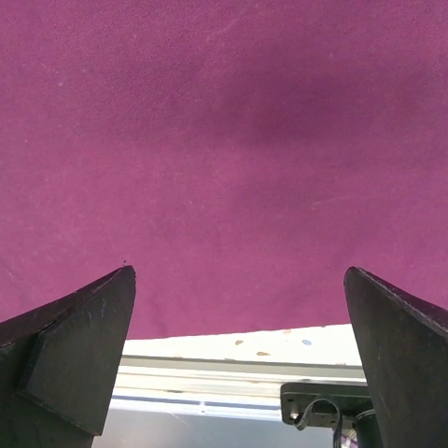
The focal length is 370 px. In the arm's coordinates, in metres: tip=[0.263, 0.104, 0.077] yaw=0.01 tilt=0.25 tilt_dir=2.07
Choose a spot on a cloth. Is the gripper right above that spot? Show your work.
Cloth: pixel (245, 149)
Going straight down, the gripper lands at: (254, 187)
Error right in the image: about -0.006 m
Error up in the image: about 0.023 m
Image right, in the arm's axes = (cos(yaw), sin(yaw)) = (cos(0.01), sin(0.01)) = (1.000, 0.010)
Image up, in the arm's axes = (-sin(yaw), cos(yaw)) = (-0.010, 1.000)
Move = error right * image right + error up * image up = -0.006 * (1.000, 0.010) + 0.023 * (-0.010, 1.000) = (-0.006, 0.023) m
Goal = tip + move = (0.263, 0.104) + (-0.006, 0.023) = (0.257, 0.127) m
Length of the move = sqrt((-0.006)^2 + 0.023^2) = 0.024 m
Lined up (within 0.02 m)? 0.024 >= 0.02, so no
